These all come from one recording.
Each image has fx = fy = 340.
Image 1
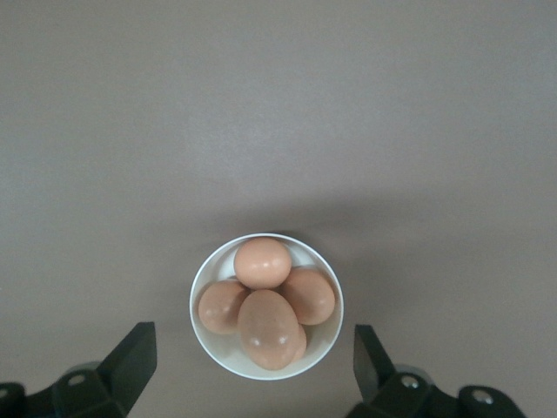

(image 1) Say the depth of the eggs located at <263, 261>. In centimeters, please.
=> 25.4
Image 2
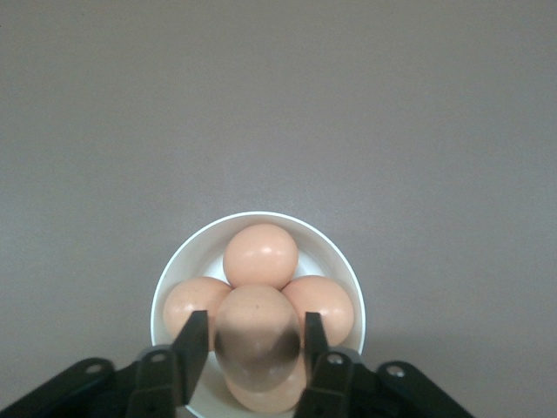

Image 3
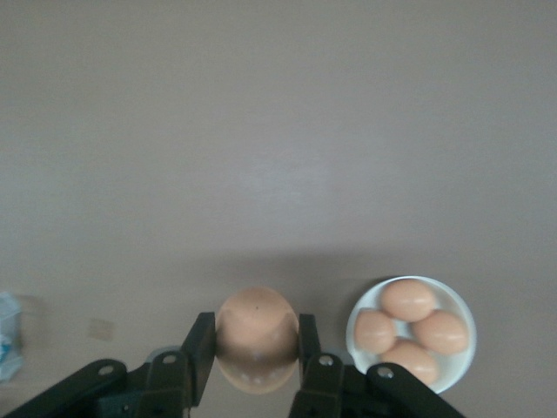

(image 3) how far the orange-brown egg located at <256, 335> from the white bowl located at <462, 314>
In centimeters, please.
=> 26.1
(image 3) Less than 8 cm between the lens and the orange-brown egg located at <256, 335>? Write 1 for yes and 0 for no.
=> 0
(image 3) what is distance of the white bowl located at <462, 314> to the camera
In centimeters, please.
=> 33.0
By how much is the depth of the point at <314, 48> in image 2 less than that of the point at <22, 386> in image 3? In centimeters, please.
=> 11.8
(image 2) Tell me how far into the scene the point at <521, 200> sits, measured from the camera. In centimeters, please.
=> 23.9
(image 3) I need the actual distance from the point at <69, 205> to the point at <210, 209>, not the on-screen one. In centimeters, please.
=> 17.0
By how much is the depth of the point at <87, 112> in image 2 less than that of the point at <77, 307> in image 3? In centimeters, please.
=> 12.2
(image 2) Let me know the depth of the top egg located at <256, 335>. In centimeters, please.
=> 14.4
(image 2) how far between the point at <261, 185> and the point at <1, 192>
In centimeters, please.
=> 20.1
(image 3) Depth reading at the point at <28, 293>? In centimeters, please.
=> 39.7
